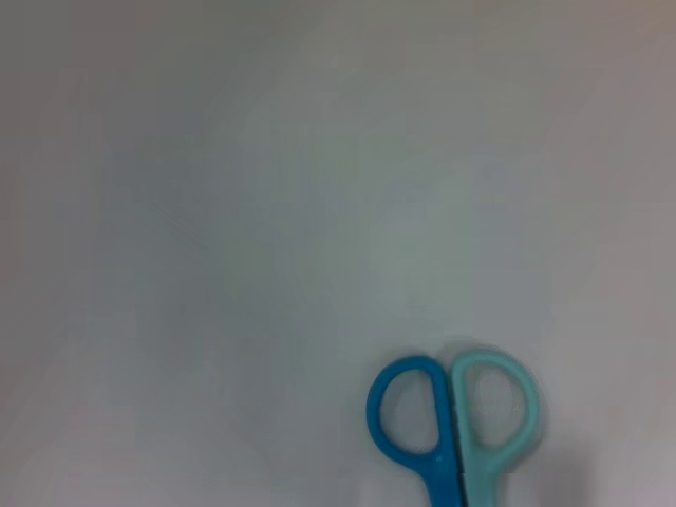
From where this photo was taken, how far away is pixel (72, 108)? 22.6cm.
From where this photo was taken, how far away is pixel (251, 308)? 21.5cm.
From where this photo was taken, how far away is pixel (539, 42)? 21.5cm.
